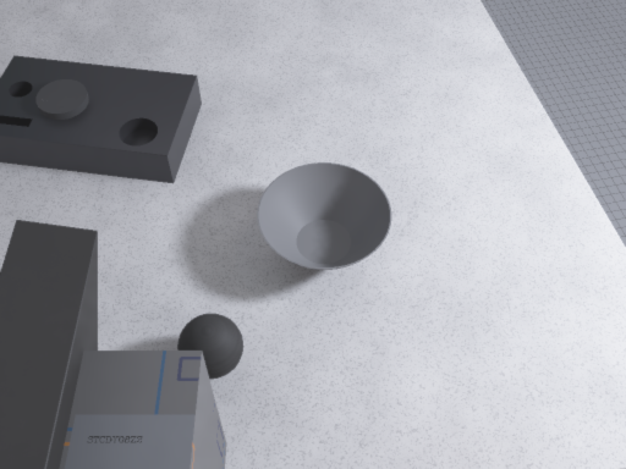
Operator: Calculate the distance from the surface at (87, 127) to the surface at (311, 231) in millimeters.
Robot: 197 mm.
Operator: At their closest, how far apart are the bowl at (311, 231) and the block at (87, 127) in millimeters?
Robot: 86 mm.
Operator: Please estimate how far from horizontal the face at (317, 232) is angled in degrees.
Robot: 0 degrees.
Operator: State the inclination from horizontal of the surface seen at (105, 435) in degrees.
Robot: 0 degrees.
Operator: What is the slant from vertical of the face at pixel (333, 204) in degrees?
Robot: 40 degrees.
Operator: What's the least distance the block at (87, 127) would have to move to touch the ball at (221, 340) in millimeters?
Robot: 142 mm.
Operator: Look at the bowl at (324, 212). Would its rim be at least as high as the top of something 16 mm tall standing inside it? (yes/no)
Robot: Yes.
